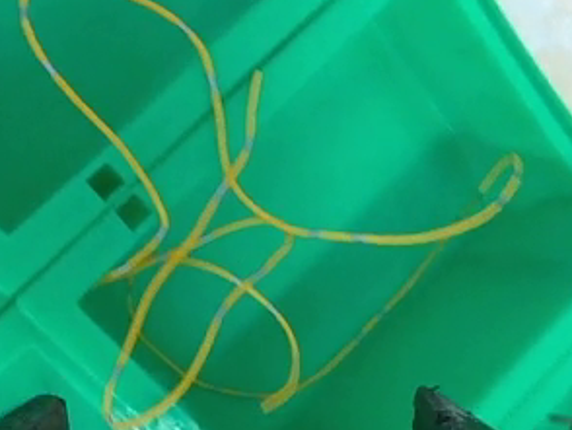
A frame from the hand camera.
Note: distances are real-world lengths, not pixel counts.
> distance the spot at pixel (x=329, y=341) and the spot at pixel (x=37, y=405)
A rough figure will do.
17 centimeters
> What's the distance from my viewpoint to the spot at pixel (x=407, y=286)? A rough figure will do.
29 centimeters
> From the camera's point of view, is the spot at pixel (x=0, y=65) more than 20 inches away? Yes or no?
no
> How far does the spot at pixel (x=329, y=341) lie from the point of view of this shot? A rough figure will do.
28 centimeters
